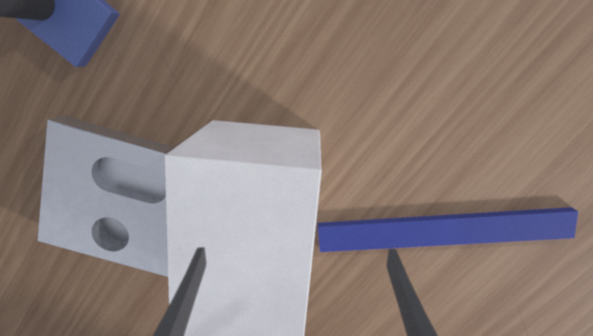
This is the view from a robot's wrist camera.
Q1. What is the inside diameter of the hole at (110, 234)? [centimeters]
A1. 2.4

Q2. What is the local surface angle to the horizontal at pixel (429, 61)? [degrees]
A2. 0

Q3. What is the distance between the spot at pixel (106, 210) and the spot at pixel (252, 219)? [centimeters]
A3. 11.9

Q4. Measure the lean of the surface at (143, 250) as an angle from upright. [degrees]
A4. 90

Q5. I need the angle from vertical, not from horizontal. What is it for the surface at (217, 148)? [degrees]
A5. 0

